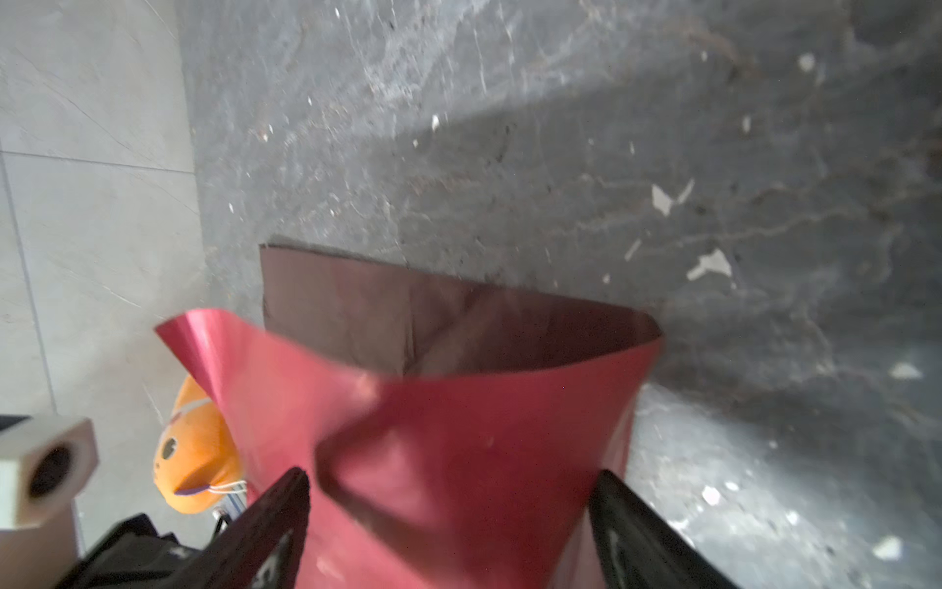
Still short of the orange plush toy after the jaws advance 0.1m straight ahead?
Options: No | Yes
Yes
